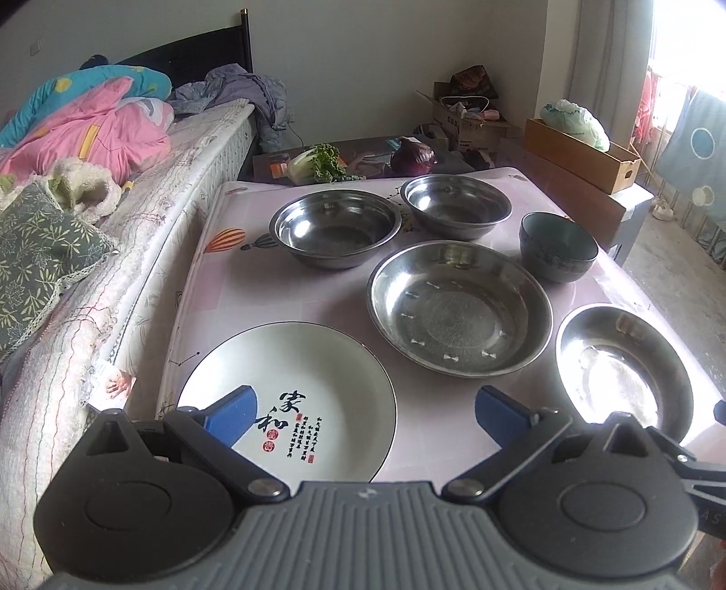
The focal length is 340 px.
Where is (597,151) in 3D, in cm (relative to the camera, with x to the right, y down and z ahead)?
(72.4, -49.5, 78.8)

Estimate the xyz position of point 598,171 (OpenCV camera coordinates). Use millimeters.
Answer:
(736, -435, 817)

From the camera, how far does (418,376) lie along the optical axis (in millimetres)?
313

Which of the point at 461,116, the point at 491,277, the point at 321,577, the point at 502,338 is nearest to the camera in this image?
the point at 321,577

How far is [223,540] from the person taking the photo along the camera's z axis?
42 mm

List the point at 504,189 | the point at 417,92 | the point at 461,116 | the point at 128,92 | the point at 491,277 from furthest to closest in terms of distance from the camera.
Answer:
the point at 417,92, the point at 461,116, the point at 128,92, the point at 504,189, the point at 491,277

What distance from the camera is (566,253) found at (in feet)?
1.33

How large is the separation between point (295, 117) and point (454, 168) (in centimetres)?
132.9

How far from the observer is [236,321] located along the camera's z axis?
36.3 cm

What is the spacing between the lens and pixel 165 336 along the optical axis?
496 mm

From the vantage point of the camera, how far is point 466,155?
159.0cm

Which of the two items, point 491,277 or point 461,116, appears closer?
point 491,277

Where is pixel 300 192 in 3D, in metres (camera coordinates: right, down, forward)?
(-0.119, -0.213, 0.581)

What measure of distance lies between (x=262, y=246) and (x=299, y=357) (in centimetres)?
22.3

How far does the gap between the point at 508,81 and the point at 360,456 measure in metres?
1.88

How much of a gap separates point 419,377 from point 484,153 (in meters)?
1.65

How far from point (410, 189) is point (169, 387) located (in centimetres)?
43.3

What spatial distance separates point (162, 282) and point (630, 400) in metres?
0.69

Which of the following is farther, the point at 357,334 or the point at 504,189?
the point at 504,189

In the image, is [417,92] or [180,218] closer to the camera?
[180,218]

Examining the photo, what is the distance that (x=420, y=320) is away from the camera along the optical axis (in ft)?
1.18

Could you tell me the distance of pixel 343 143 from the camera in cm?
91.9

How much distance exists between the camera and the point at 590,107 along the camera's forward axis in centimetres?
114.0
